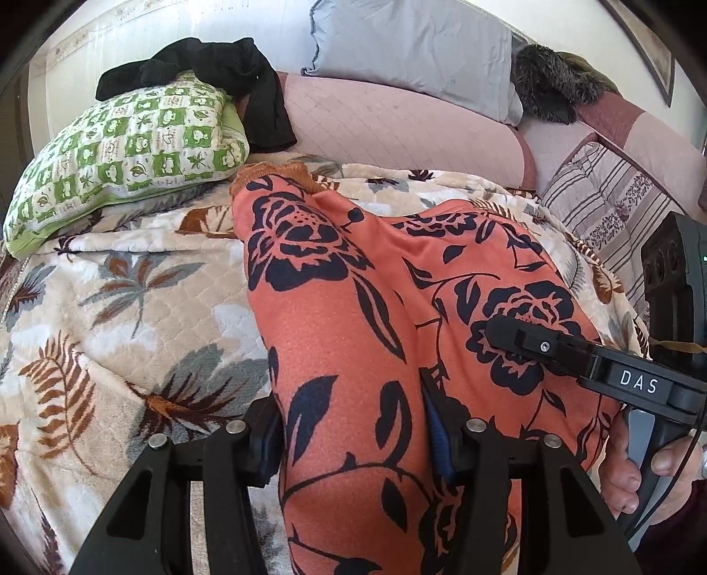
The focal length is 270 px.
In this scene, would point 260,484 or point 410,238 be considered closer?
point 260,484

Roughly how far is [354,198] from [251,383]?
0.343 meters

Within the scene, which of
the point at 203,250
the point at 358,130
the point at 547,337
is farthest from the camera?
the point at 358,130

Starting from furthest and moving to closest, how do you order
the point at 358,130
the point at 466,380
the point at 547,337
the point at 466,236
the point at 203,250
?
the point at 358,130 → the point at 203,250 → the point at 466,236 → the point at 466,380 → the point at 547,337

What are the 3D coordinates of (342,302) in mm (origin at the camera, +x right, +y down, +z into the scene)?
(-3, -1, 97)

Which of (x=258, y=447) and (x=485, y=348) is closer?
(x=258, y=447)

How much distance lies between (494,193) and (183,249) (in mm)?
655

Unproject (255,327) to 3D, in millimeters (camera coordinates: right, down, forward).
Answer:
(-92, 22, 246)

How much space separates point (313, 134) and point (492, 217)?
405 millimetres

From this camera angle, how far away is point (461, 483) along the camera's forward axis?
6.3 centimetres

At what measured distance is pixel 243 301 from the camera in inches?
10.33

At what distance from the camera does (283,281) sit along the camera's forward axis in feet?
0.350

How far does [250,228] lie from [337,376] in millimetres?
103

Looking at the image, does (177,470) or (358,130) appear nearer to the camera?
(177,470)

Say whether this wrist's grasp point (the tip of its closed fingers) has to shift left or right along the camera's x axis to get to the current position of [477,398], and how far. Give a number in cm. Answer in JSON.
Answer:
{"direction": "right", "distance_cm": 7.2}

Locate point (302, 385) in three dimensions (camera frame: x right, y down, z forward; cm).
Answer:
(-1.6, 2.5, 8.2)

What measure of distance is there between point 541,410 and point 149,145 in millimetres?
509

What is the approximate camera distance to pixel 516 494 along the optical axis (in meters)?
0.088

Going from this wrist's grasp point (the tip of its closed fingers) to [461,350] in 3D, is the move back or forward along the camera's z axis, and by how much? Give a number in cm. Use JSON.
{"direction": "forward", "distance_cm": 2.5}

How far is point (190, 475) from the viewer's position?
61mm

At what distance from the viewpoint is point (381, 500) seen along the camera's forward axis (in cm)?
6.2

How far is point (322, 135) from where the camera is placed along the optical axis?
17.62 inches

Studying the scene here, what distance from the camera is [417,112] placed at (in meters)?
0.476

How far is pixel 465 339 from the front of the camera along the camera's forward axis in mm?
158

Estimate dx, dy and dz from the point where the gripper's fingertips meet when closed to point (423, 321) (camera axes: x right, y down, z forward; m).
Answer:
(0.043, -0.025, 0.029)

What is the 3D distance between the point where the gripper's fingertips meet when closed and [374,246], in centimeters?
9.1

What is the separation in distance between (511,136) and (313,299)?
80.5cm
